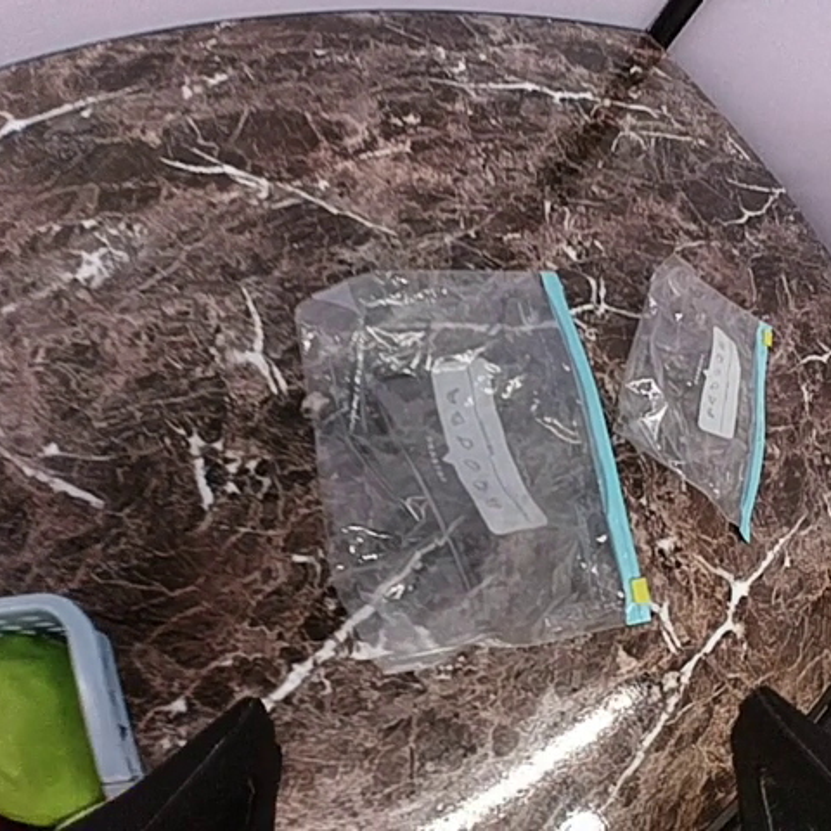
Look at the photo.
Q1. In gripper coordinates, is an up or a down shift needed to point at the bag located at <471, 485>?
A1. In the gripper frame, pointing straight at the bag located at <471, 485> requires the gripper to move down.

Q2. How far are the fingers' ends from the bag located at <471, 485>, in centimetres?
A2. 23.0 cm.

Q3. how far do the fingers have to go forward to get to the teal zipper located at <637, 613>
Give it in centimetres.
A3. Approx. 19.0 cm.

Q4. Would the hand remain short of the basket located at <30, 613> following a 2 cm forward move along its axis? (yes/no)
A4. Yes

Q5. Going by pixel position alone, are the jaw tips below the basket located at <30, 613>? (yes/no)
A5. Yes.

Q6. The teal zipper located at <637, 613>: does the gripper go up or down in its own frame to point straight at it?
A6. It's down.

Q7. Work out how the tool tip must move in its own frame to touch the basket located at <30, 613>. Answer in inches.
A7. Move the gripper 6.2 in to the left, 1.3 in down and 1.8 in forward.

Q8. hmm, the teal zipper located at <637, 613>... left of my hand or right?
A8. right

